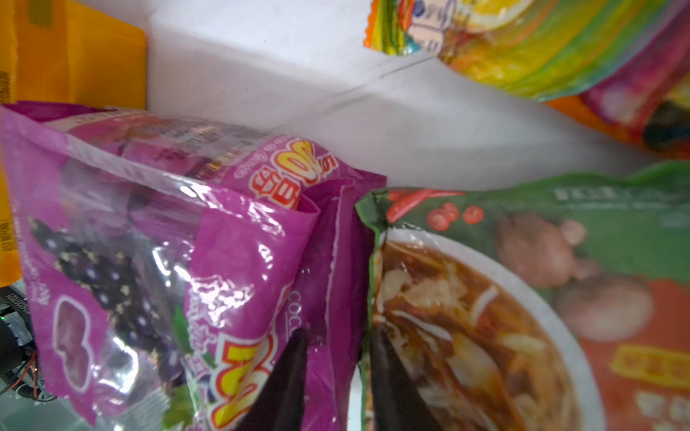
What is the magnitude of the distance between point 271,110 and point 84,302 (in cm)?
11.3

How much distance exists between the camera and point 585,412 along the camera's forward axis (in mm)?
64

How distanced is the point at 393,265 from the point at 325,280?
2.5cm

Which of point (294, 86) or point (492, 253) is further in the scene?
point (294, 86)

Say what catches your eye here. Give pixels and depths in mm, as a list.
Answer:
- green noodle packet (523,299): 66 mm

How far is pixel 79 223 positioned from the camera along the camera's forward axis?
0.262 feet

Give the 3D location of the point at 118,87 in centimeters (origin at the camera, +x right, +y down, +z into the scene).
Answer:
(-11.7, -5.9, 12.9)

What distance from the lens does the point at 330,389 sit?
0.294 feet

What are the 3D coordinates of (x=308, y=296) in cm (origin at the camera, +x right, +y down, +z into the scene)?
(-0.9, 3.0, 8.2)

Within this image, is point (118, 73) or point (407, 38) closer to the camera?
point (407, 38)

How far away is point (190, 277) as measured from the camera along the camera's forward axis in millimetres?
72

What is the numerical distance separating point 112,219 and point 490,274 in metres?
0.116

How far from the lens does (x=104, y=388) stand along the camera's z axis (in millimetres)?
103

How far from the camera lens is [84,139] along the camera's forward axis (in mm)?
77

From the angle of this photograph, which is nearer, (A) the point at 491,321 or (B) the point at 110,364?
(A) the point at 491,321

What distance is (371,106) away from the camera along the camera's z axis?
0.348 ft

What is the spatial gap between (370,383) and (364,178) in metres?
0.081

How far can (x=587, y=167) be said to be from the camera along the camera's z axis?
8.6 centimetres
